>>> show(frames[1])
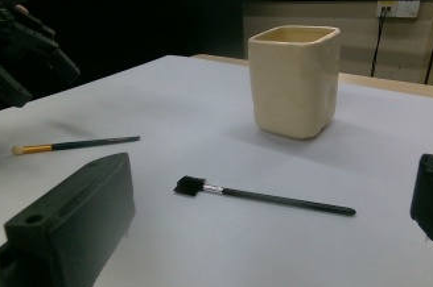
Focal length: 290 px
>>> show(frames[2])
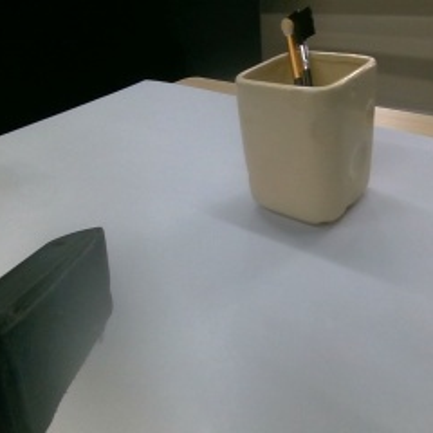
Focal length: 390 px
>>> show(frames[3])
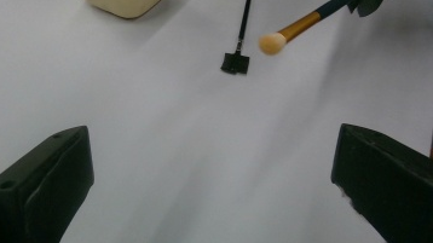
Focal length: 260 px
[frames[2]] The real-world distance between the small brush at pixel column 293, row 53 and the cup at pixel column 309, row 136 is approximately 3.7 in.
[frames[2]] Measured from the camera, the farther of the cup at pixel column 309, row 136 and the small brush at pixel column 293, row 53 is the small brush.
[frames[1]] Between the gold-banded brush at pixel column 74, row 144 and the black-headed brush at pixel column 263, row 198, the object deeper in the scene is the gold-banded brush.
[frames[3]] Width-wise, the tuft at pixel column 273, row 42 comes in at 0.5 in.
